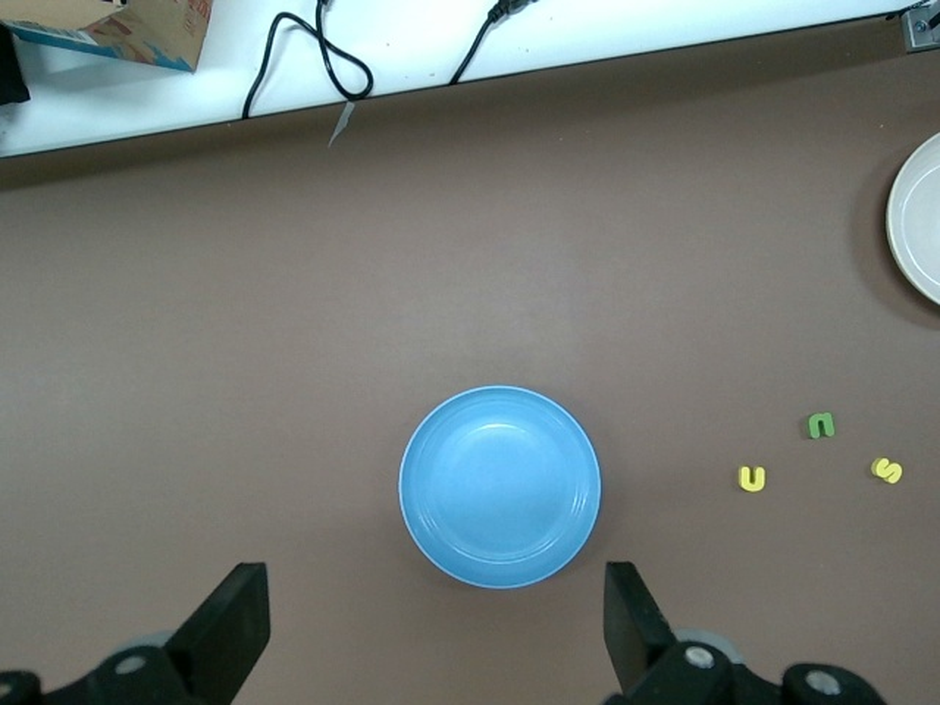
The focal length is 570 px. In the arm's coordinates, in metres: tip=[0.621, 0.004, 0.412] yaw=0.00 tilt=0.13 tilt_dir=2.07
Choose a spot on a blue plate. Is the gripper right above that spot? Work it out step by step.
Blue plate: at (501, 476)
Where the gripper would land: (492, 431)
Gap right in the picture: about 0.009 m
Gap up in the picture: about -0.045 m
Picture right, in the arm's axes = (cos(yaw), sin(yaw)) = (cos(0.00), sin(0.00)) = (1.000, 0.000)
Picture up, in the arm's axes = (-sin(yaw), cos(yaw)) = (0.000, 1.000)
Move = gap right * picture right + gap up * picture up = 0.009 * (1.000, 0.000) + (-0.045) * (0.000, 1.000) = (0.009, -0.045) m
Goal = tip + move = (0.621, 0.004) + (0.009, -0.045) = (0.630, -0.041) m
Length of the move = sqrt(0.009^2 + (-0.045)^2) = 0.046 m
Lined up (within 0.02 m)? 0.046 >= 0.02, so no
